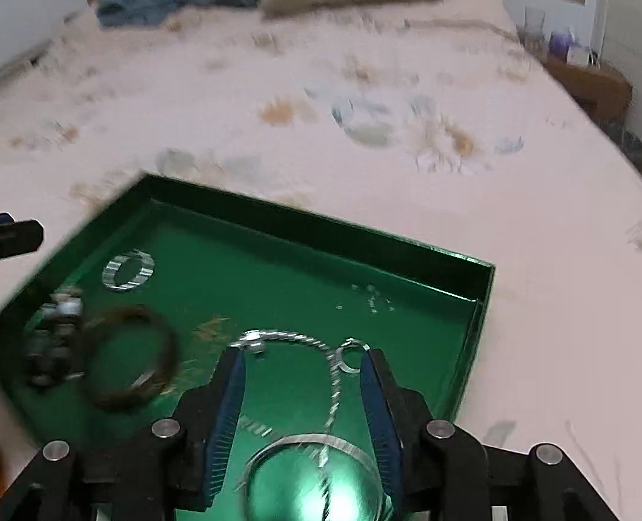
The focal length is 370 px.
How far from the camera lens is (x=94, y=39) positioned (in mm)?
1034

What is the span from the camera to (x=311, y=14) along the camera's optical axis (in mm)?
870

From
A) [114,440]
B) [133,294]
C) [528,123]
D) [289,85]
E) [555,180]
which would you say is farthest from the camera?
[289,85]

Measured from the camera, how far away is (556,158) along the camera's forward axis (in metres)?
0.35

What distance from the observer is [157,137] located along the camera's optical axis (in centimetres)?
42.5

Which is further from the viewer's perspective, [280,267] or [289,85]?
[289,85]

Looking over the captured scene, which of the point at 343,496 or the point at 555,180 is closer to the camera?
the point at 343,496

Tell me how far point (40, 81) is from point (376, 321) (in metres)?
1.43

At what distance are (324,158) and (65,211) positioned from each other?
284 millimetres

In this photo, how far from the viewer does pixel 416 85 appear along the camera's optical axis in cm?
49.1

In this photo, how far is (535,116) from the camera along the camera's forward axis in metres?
0.42

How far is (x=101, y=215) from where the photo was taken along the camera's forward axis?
28.0cm

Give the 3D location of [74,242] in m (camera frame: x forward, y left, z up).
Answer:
(0.261, 0.203, 0.015)

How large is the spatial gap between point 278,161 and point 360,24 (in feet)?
2.23

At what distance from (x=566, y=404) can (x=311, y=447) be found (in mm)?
143

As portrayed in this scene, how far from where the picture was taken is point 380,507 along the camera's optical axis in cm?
14.5

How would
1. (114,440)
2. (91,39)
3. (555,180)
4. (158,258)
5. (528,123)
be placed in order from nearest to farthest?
1. (114,440)
2. (158,258)
3. (555,180)
4. (528,123)
5. (91,39)

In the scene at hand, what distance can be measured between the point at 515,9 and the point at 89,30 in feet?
5.56

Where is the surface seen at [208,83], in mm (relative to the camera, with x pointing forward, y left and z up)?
(557, 187, 297)

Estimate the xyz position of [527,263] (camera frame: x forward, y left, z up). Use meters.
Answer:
(0.242, -0.150, -0.002)

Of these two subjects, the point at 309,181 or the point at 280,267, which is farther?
the point at 309,181

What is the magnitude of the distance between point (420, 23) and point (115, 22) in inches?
42.35

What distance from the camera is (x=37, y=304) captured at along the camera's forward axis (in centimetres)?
23.5
